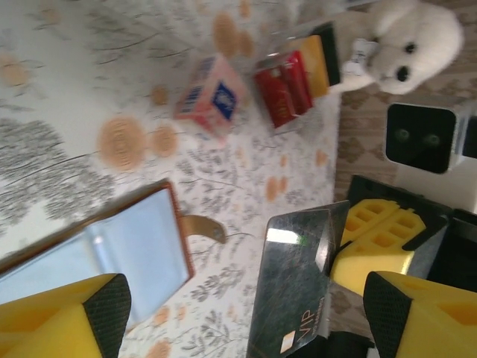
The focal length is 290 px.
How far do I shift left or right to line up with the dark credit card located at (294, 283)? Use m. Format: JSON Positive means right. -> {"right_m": 0.023}
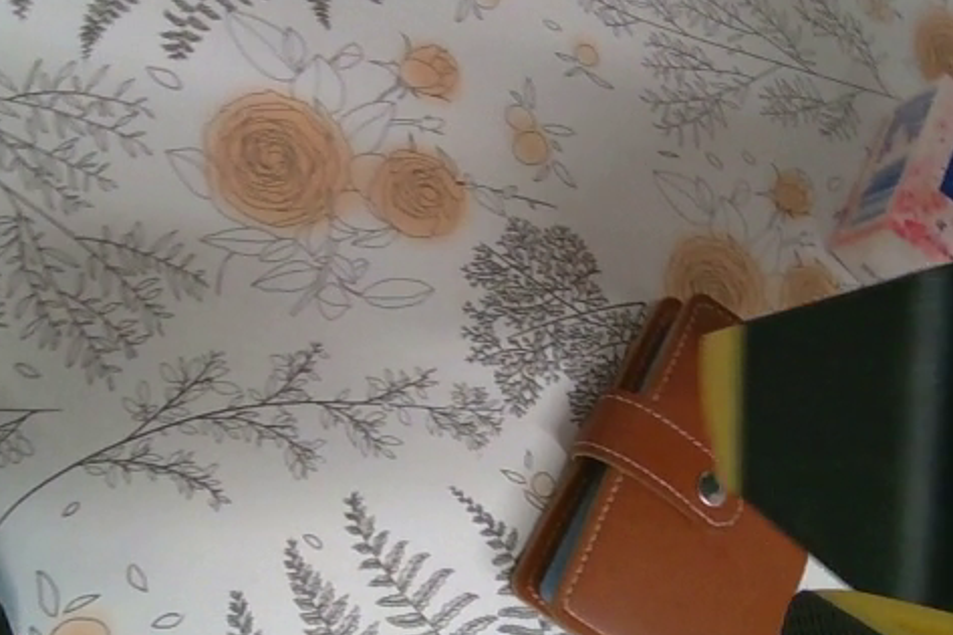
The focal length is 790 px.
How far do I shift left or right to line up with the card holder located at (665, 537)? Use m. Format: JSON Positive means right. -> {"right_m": 0.073}
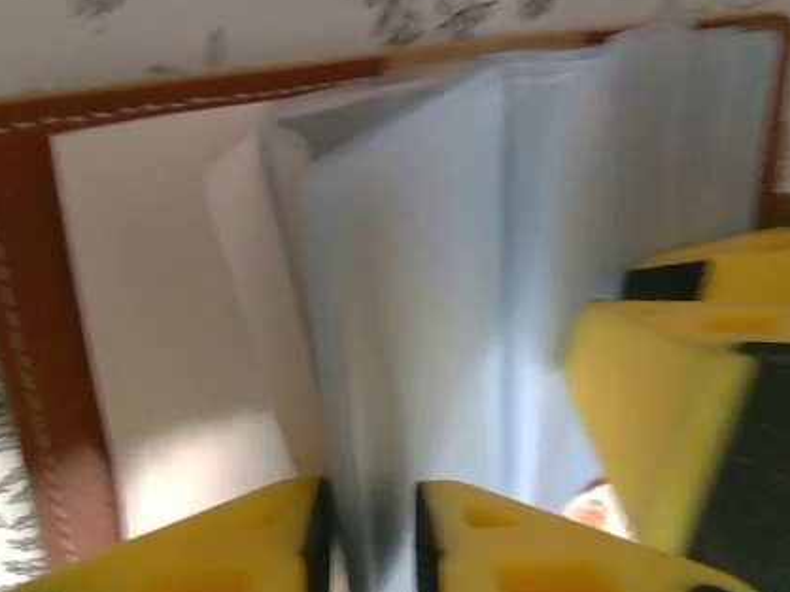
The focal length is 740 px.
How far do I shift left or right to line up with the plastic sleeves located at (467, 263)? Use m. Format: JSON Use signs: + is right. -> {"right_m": 0.015}
